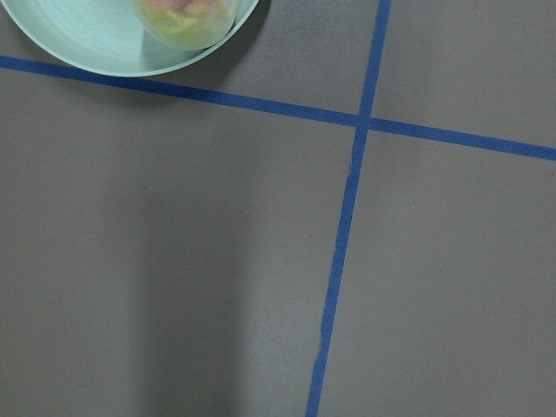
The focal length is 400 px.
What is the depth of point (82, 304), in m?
0.346
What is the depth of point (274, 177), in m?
0.339
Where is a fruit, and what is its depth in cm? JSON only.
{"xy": [188, 25], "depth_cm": 27.7}
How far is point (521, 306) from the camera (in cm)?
34.1
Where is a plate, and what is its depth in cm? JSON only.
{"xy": [99, 36], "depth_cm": 32.5}
